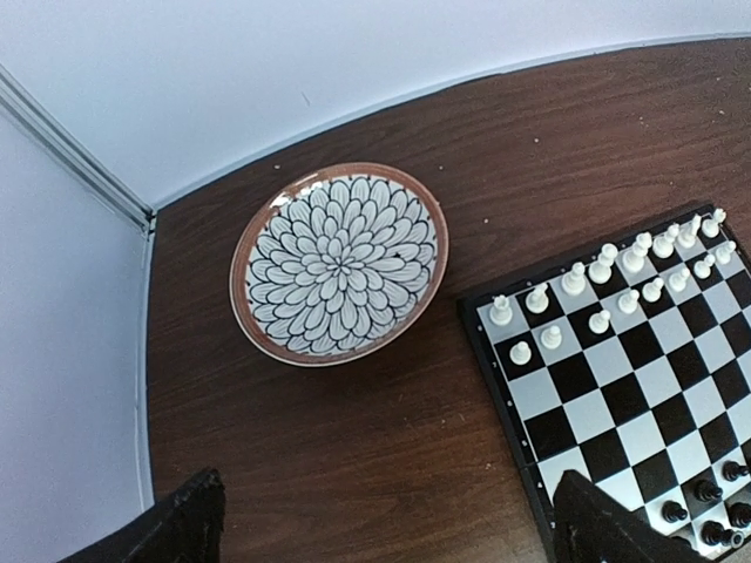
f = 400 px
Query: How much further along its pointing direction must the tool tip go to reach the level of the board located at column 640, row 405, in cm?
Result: About 12.7 cm.
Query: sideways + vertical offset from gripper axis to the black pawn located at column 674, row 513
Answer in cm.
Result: 20.4 cm right, 13.9 cm down.
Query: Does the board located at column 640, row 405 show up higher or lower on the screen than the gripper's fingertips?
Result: Higher.
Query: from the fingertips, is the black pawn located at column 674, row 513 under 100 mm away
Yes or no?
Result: No.
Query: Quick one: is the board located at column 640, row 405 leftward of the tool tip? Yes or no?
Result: No.
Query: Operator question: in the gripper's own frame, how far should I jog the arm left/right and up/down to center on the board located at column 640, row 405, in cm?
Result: 18.5 cm right, 8.9 cm down.
